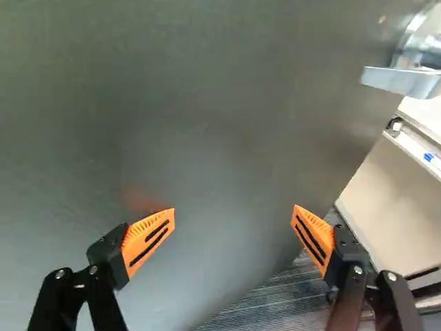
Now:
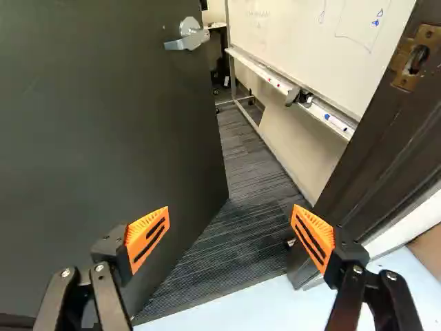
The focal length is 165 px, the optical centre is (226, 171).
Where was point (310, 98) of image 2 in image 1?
[398, 124]
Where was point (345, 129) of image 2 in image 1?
out of view
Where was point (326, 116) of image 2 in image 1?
[428, 156]
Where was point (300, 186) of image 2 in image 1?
[349, 222]
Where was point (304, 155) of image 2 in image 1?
[361, 187]
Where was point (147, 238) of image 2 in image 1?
on the gripper
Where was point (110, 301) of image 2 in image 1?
on the gripper
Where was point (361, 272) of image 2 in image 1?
on the gripper
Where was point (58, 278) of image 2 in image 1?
on the gripper
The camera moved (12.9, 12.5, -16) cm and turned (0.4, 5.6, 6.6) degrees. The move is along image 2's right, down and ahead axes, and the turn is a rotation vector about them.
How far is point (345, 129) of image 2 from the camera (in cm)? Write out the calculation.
Same point in image 1: out of view, so can't triangulate
Depth ≈ 62.9 cm
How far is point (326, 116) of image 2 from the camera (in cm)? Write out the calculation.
Same point in image 1: (428, 156)
Lens distortion: too large to triangulate
Depth ≈ 70.4 cm
